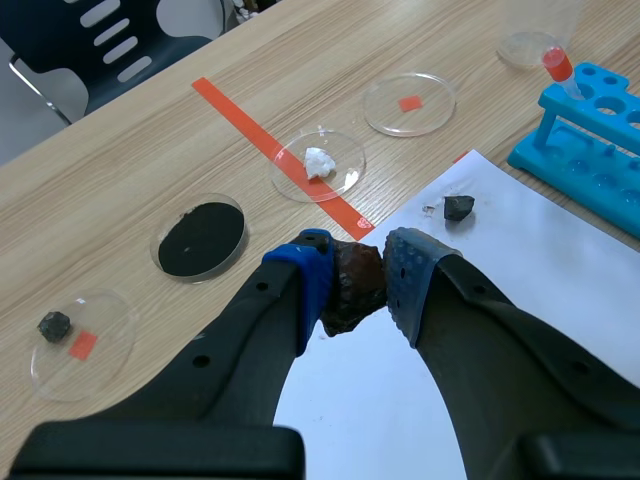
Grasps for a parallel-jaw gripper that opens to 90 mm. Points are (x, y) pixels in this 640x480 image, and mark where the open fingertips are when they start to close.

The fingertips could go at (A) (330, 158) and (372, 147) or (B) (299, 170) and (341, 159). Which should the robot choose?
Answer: B

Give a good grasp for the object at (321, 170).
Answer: [[295, 171], [345, 158]]

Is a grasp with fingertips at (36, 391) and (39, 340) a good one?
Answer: No

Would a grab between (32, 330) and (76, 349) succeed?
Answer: Yes

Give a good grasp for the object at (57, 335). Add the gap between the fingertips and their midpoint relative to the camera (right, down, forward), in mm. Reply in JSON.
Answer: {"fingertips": [[51, 357], [78, 306]], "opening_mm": 44, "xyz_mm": [-216, 71, 326]}

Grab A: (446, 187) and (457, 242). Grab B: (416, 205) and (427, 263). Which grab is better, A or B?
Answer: A

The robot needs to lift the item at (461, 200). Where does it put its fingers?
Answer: [[454, 193], [460, 234]]

